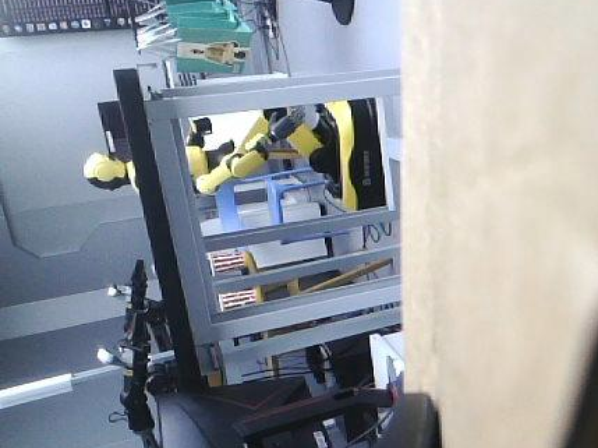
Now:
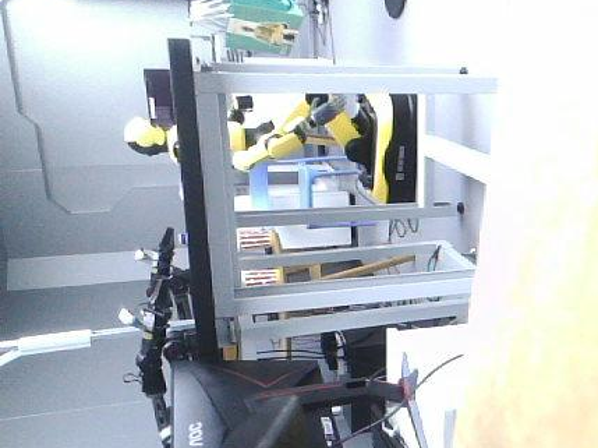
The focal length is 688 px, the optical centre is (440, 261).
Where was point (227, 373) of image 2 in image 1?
[214, 400]
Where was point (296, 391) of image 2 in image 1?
[284, 409]
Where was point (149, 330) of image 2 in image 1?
[130, 366]
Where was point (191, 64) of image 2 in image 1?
[141, 94]
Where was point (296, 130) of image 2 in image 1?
[257, 147]
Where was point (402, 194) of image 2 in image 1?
[371, 199]
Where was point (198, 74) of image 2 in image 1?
[149, 103]
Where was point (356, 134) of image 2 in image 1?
[318, 144]
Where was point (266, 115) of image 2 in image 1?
[226, 135]
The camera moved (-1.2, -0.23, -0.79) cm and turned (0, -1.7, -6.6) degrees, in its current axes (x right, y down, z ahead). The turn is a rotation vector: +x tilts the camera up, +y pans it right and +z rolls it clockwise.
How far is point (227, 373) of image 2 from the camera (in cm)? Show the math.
Same point in image 1: (214, 400)
Lens distortion: small
Corrected for the turn = (214, 400) rotated by (0, 1.7, 6.6) degrees = (222, 373)
Parallax in x = 222 - 227 = -5 px, too small to triangulate
Depth by eye ≈ 206.4 cm
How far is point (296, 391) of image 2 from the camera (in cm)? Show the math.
Same point in image 1: (284, 409)
Lens distortion: small
Corrected for the turn = (284, 409) rotated by (0, 1.7, 6.6) degrees = (289, 390)
Parallax in x = 289 - 296 = -7 px, too small to triangulate
Depth by eye ≈ 192.6 cm
